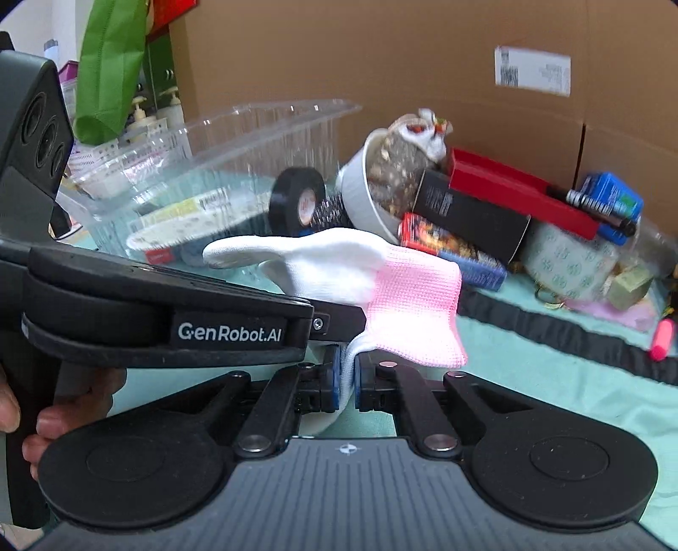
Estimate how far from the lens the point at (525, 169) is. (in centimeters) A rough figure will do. 29 cm
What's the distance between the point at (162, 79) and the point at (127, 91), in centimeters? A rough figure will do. 14 cm
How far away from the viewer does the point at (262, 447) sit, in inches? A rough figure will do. 2 in
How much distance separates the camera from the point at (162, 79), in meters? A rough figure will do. 0.52 m
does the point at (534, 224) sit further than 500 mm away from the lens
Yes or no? no
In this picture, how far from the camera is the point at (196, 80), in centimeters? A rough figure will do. 45 cm
